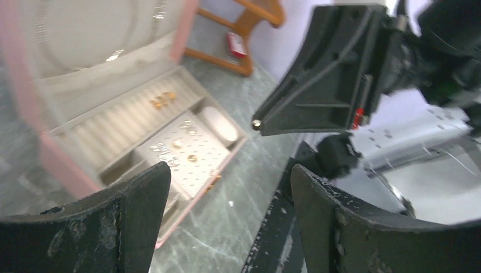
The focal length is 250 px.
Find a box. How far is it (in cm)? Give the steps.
Location: (121, 113)
Endpoints: (39, 138), (196, 81)
Size in the image = √((196 − 39)² + (138 − 81)²) = 167 px
Actual size ≈ 23.3 cm
Distance = focal length × actual size / size in the image = 250 × 23.3 / 167 = 34.9 cm
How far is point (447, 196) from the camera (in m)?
0.98
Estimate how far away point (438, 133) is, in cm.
44.3
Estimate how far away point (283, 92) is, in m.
0.21
